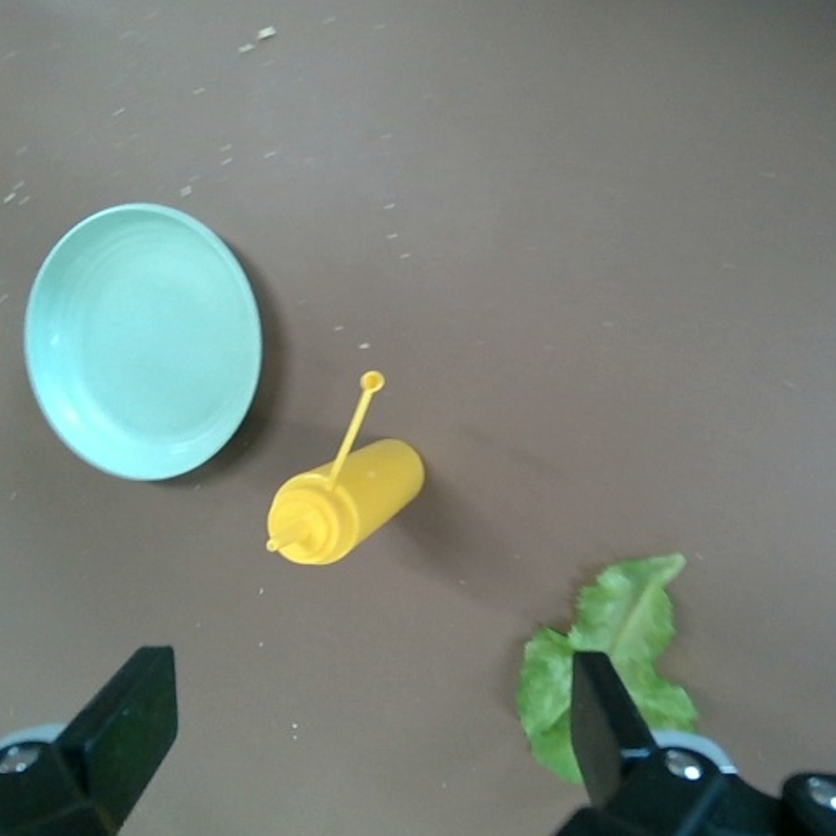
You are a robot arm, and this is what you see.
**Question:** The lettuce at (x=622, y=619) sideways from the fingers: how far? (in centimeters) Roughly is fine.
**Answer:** right: 14 centimeters

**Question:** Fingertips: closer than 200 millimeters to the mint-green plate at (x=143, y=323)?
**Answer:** no

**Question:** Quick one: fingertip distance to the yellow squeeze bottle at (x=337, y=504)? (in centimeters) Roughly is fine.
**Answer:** approximately 17 centimeters

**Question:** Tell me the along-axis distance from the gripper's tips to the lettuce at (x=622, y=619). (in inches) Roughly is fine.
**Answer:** approximately 10 inches

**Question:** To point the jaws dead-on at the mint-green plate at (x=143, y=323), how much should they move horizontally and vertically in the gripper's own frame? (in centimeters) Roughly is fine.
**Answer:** left: 20 centimeters, then up: 9 centimeters

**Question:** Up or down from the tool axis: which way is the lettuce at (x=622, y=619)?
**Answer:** down

